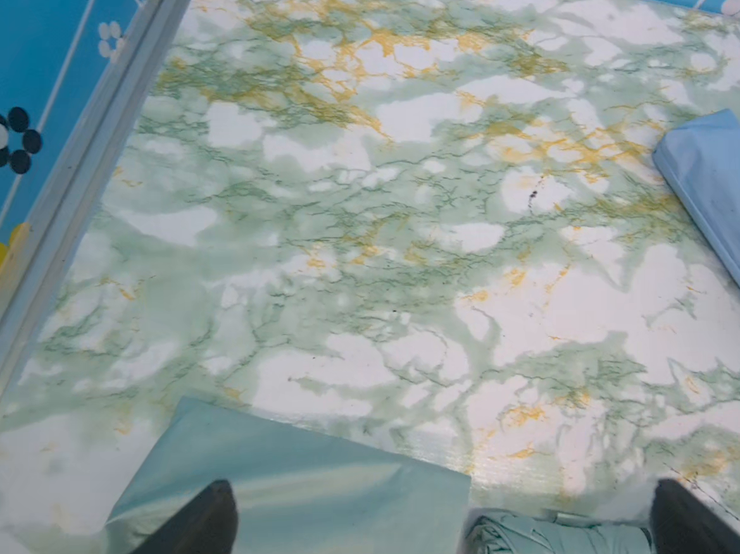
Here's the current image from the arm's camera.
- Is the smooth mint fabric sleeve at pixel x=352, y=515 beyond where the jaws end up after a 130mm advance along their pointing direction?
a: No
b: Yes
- a
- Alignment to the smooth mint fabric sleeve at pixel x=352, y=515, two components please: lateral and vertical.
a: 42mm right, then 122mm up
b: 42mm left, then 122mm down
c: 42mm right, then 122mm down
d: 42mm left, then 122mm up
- b
